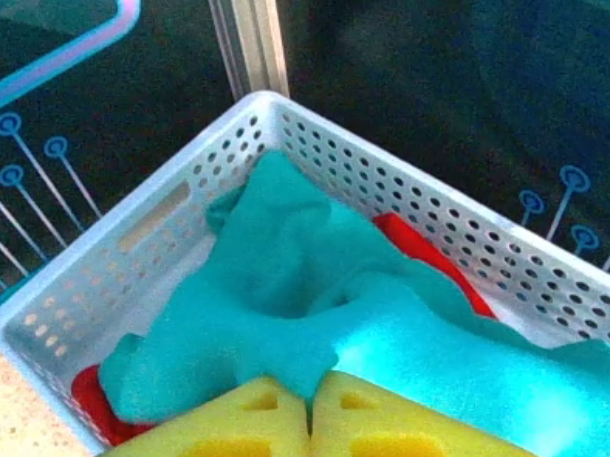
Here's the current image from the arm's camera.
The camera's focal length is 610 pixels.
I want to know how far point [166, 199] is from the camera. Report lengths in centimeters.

44.8 cm

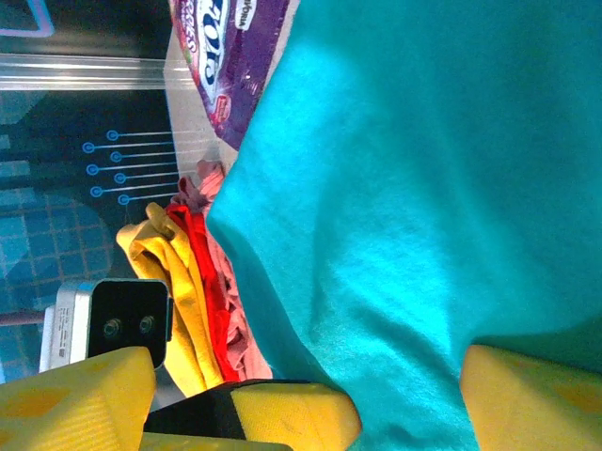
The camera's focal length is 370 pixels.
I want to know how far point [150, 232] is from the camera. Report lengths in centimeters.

31.7 cm

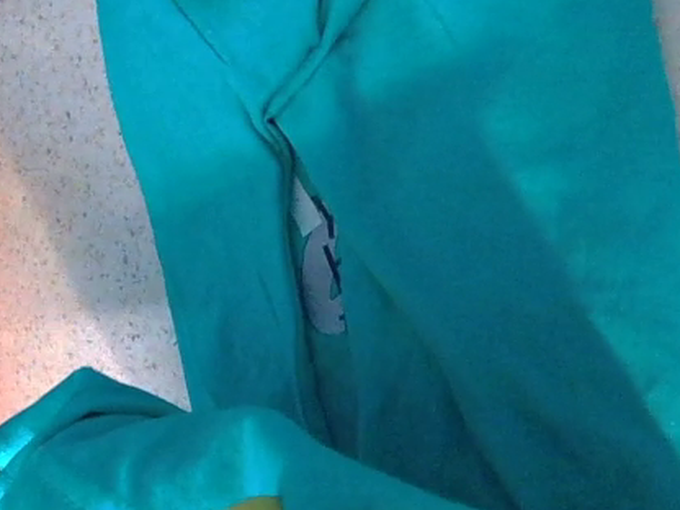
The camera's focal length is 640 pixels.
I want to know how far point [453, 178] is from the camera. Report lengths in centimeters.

20.8 cm

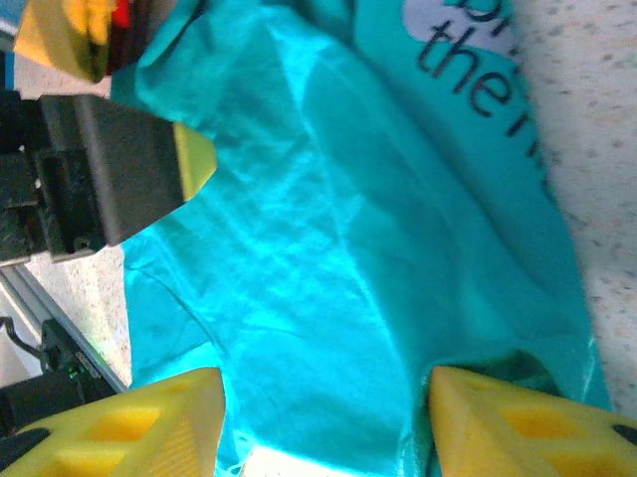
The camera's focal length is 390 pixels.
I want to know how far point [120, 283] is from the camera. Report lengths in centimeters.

32.8 cm

